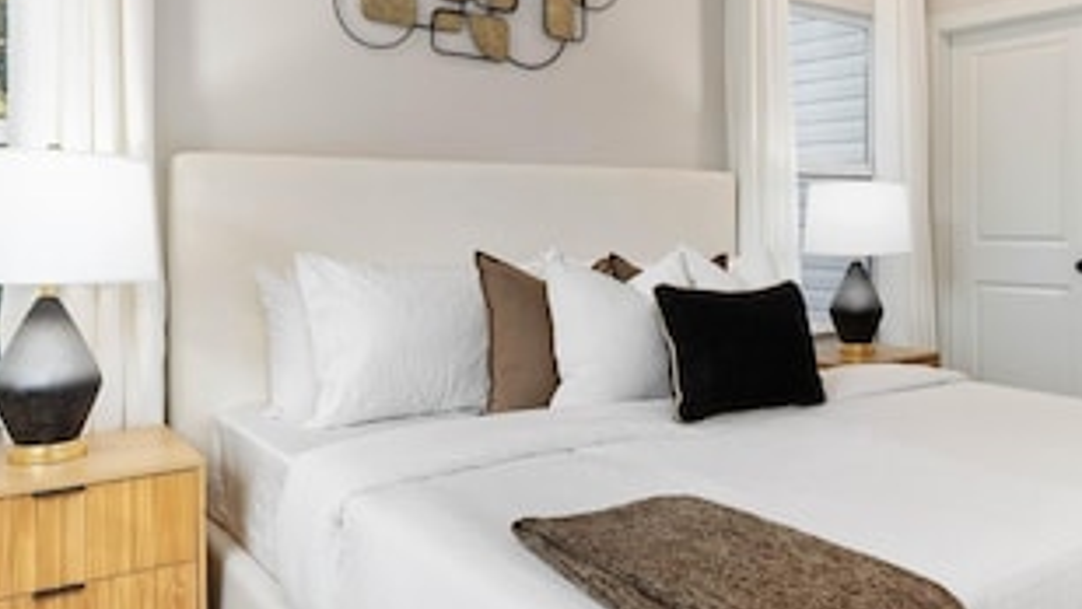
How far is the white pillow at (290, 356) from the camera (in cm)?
256.5
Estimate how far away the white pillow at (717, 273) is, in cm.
286.1
